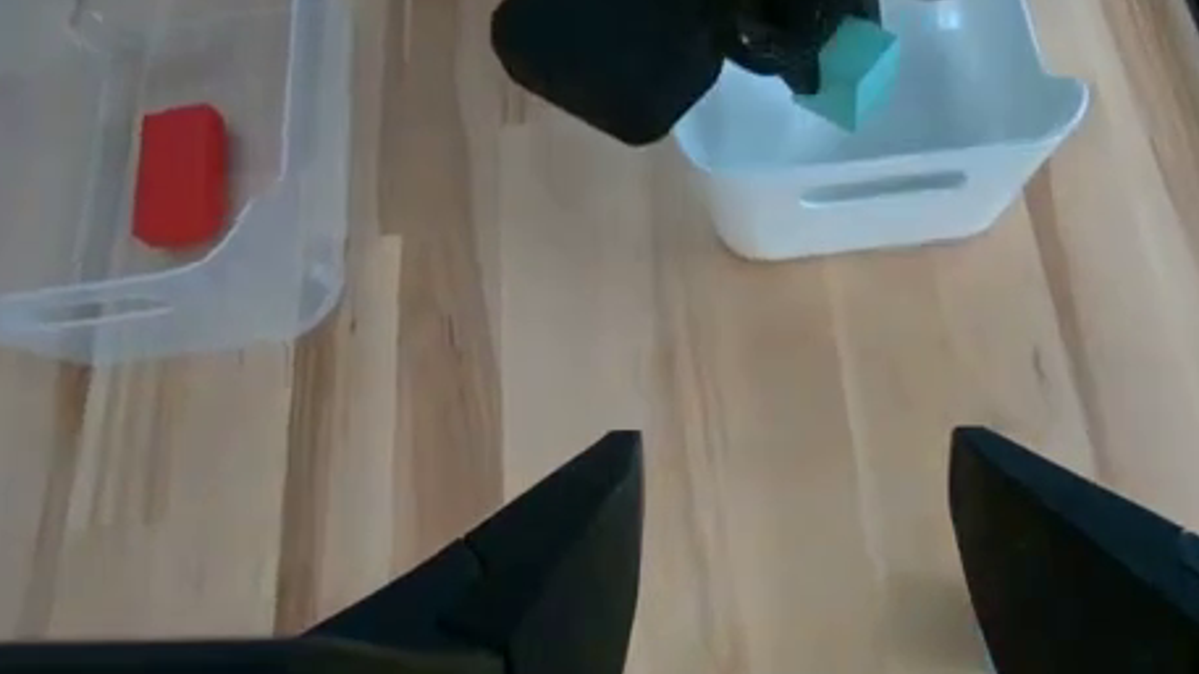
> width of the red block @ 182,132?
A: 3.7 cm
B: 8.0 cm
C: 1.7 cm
A
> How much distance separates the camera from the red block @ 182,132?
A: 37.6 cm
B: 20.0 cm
A
